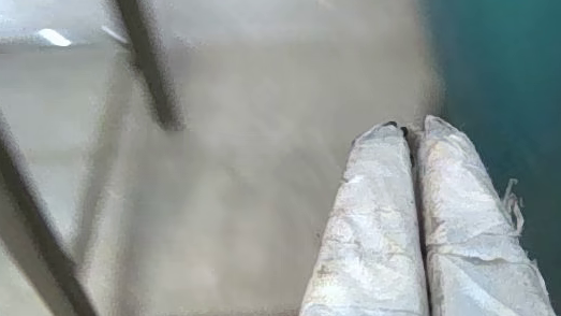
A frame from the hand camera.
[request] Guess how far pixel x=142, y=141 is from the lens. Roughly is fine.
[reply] 1.1 m
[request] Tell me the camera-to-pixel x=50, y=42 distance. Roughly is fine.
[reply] 1.3 m
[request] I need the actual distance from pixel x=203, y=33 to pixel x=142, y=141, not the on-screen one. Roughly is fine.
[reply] 0.3 m
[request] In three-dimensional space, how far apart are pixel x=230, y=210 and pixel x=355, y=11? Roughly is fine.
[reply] 0.5 m
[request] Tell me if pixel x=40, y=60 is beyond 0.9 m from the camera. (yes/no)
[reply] yes
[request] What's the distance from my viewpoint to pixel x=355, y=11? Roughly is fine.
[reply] 1.3 m
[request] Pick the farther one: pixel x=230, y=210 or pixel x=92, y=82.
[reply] pixel x=92, y=82
